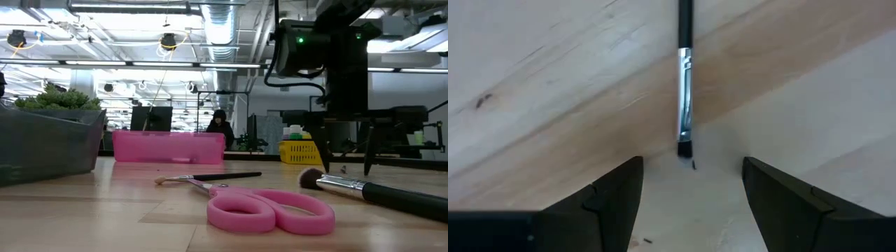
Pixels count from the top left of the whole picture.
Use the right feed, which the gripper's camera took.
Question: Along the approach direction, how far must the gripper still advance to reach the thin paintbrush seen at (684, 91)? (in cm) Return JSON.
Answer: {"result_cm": 0.7}

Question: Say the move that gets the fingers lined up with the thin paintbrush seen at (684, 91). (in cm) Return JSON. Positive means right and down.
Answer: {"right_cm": -0.5, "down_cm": -3.5}

